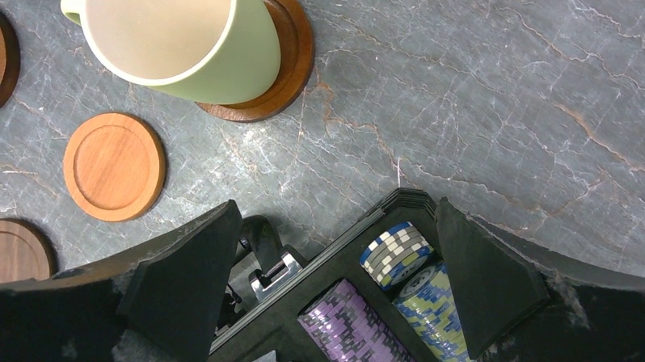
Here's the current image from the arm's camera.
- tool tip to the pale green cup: 168 millimeters.
